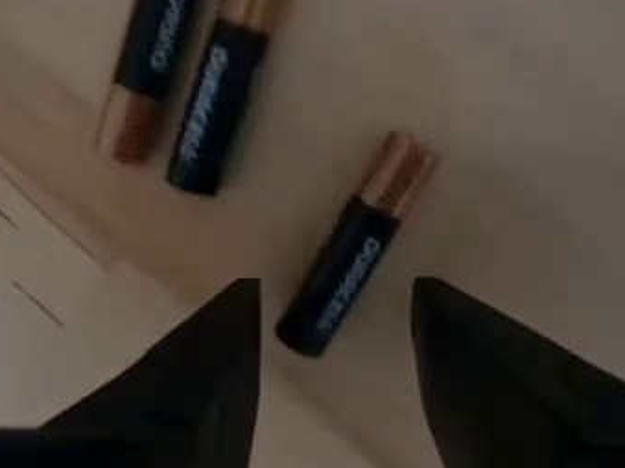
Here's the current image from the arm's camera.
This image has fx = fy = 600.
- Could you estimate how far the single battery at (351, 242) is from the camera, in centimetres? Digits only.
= 10.1
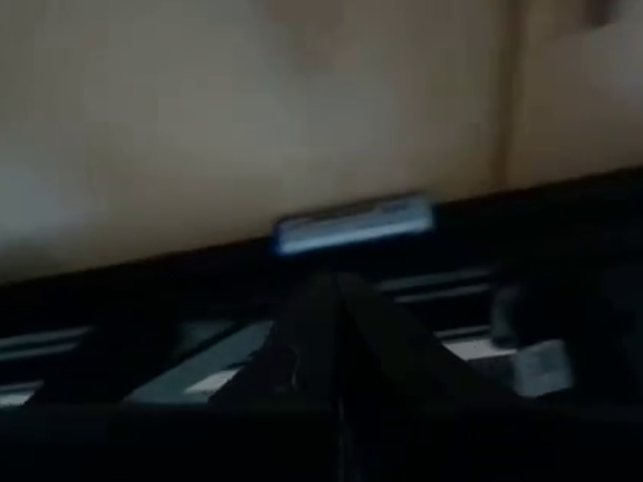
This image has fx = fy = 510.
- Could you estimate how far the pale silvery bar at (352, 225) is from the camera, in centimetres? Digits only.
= 13.2
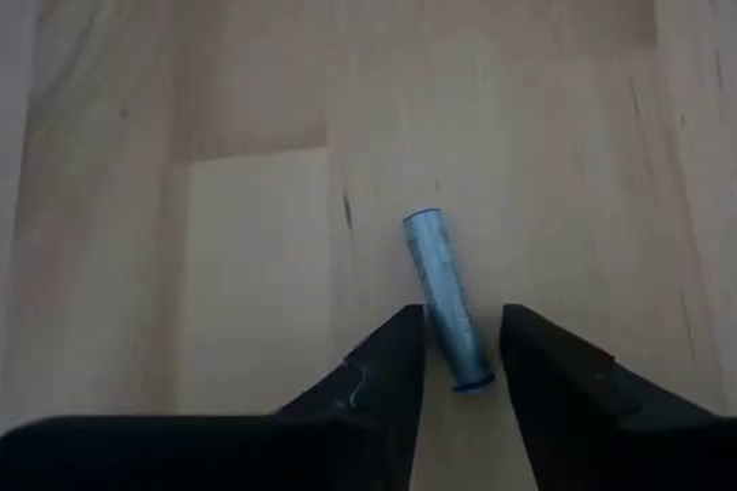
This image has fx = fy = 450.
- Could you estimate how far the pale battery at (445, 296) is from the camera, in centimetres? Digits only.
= 10.3
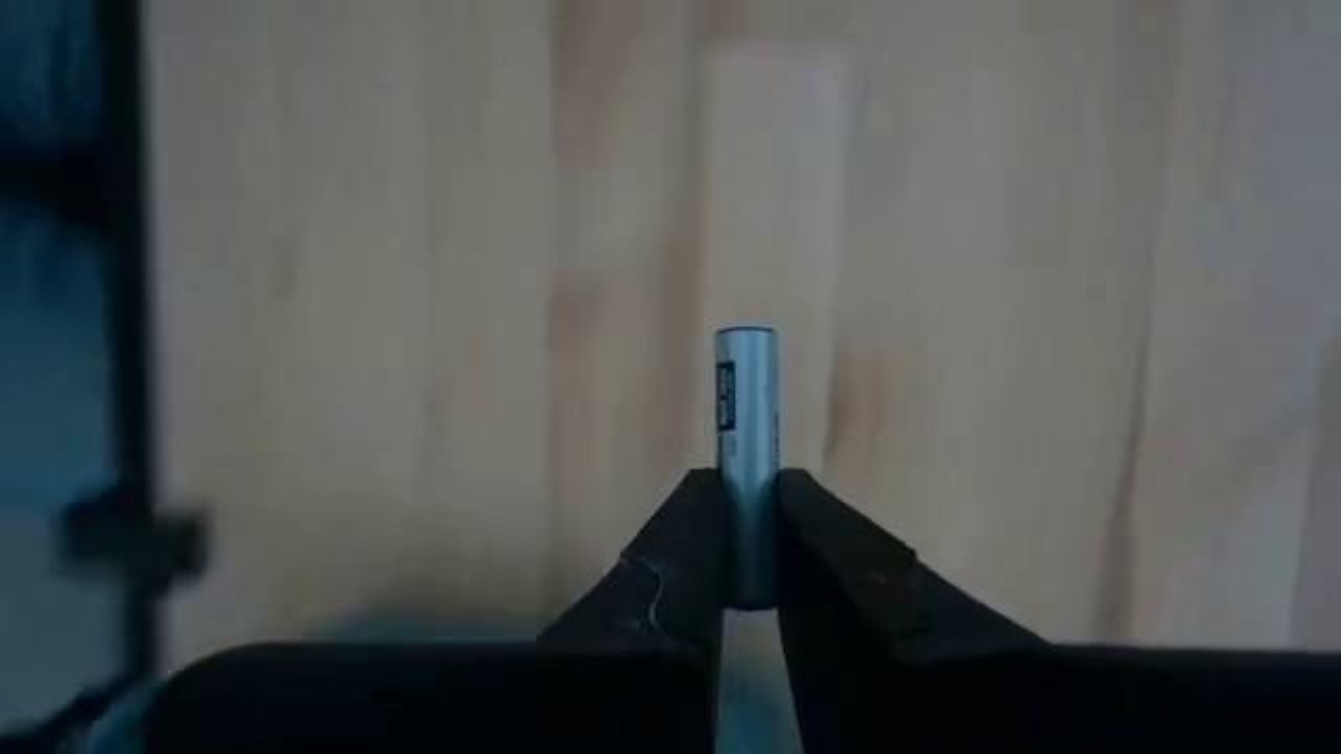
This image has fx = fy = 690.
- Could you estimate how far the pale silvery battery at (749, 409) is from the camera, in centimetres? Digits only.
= 10.5
